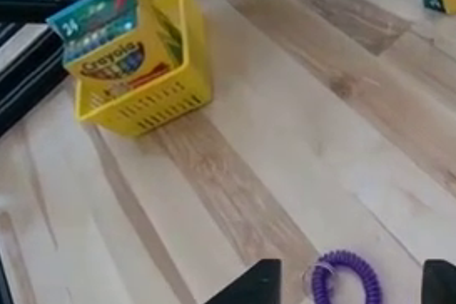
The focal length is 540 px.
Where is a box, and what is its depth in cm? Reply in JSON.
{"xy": [121, 35], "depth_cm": 43.4}
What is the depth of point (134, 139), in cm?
50.0
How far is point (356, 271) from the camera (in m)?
0.344
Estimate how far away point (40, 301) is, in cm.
45.1
